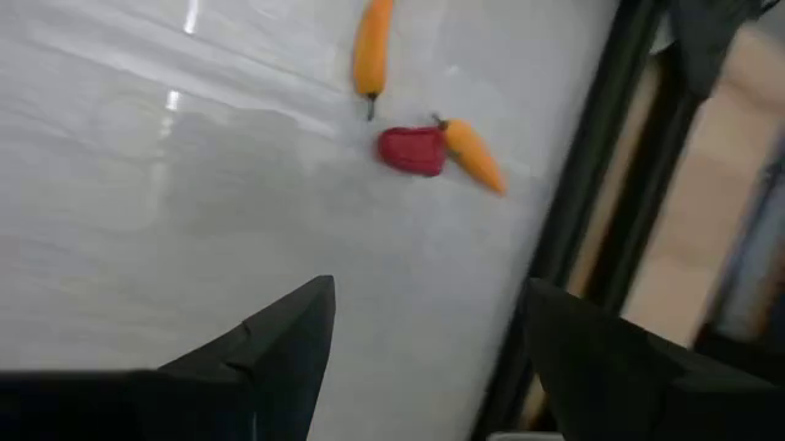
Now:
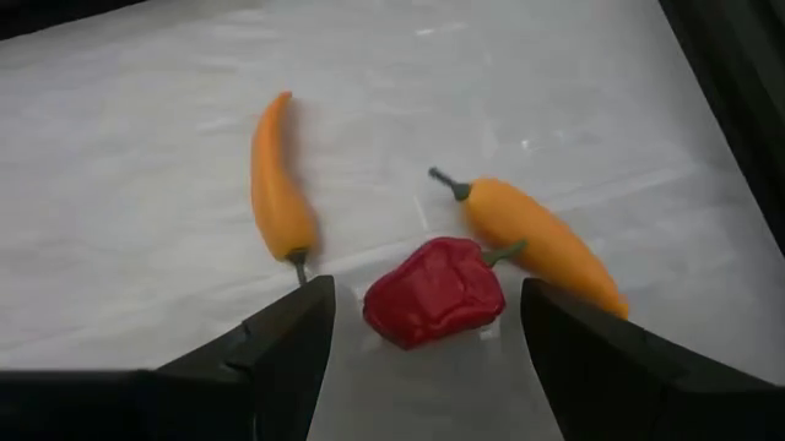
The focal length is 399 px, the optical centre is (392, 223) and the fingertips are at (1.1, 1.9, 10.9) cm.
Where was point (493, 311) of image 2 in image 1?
[436, 173]
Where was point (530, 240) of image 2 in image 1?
[464, 154]
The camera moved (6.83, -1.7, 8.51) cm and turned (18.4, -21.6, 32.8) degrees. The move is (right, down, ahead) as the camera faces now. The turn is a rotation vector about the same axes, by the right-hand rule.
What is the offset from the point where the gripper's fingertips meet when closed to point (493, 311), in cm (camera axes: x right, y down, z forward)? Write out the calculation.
In image 1: (436, 173)
Lens distortion: small
With the camera's turn undone = (436, 173) rotated by (-18.4, 21.6, -32.8) degrees = (594, 234)
Parallax in x = 594 - 493 = 101 px
Pixels from centre = 594 - 392 = 202 px
Depth = (focal length * move right - pixels from centre * move ahead) / parallax = (399 * 6.83 - 202 * 8.51) / 101 = (2725.17 - 1719.02) / 101 = 1006.15 / 101 = 10.0 cm
Right of the camera = (x - centre x) * depth / focal length = (493 - 392) * 10.0 / 399 = 2.5 cm
Down from the camera = (y - centre y) * depth / focal length = (311 - 223) * 10.0 / 399 = 2.2 cm
Offset = (right, down, depth) - fingertips = (2.5, 2.2, 10.0) - (1.1, 1.9, 10.9) = (1.4, 0.3, -0.9) cm
Would closing now pinch that exact spot? yes
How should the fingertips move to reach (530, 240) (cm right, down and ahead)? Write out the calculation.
In image 1: (464, 154)
Lens distortion: small
With the camera's turn undone = (464, 154) rotated by (-18.4, 21.6, -32.8) degrees = (608, 200)
Parallax in x = 608 - 530 = 78 px
Pixels from centre = 608 - 392 = 216 px
Depth = (focal length * move right - pixels from centre * move ahead) / parallax = (399 * 6.83 - 216 * 8.51) / 78 = (2725.17 - 1838.16) / 78 = 887.01 / 78 = 11.4 cm
Right of the camera = (x - centre x) * depth / focal length = (530 - 392) * 11.4 / 399 = 3.9 cm
Down from the camera = (y - centre y) * depth / focal length = (240 - 223) * 11.4 / 399 = 0.5 cm
Offset = (right, down, depth) - fingertips = (3.9, 0.5, 11.4) - (1.1, 1.9, 10.9) = (2.8, -1.4, 0.5) cm
Would closing now pinch that exact spot? maybe
